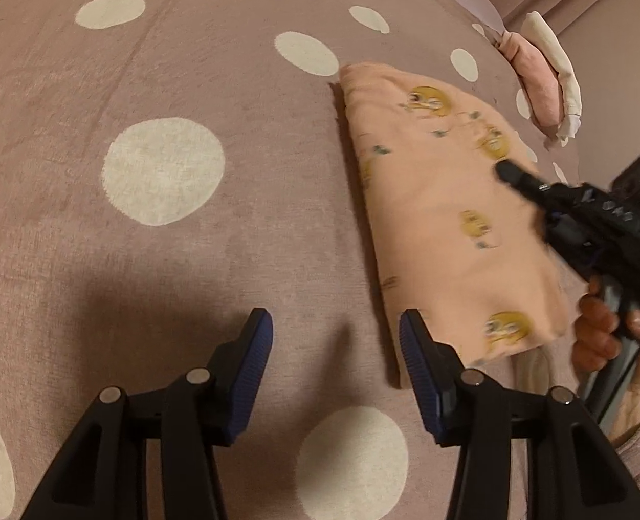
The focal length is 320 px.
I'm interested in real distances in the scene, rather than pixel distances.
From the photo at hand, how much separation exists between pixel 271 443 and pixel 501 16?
162.0 cm

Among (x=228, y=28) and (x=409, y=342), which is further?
(x=228, y=28)

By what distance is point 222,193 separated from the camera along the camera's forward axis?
15.0 centimetres

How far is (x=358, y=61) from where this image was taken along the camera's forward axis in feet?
0.925

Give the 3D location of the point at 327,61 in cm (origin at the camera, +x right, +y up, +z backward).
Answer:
(0.4, 18.7, -25.4)

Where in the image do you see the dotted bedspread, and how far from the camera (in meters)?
(159, 220), 0.132 meters

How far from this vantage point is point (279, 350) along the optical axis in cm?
13.6

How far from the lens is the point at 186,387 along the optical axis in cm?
7.1

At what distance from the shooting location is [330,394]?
138 mm

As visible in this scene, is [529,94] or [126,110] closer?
[126,110]

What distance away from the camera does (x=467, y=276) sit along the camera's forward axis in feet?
0.476

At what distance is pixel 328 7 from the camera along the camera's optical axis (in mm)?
306

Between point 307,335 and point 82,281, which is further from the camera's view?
point 307,335

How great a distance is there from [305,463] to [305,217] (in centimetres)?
12.4

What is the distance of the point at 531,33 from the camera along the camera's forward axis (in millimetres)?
411

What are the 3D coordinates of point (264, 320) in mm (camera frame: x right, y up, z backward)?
(-19, -21, -106)

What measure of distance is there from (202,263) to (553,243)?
243 millimetres
